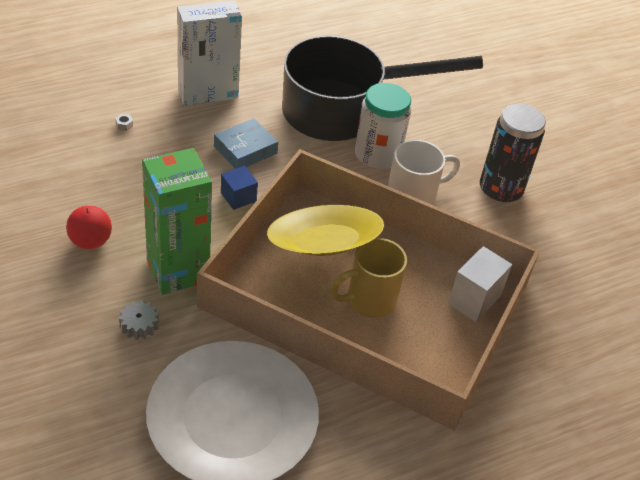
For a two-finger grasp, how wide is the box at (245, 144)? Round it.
0.1 m
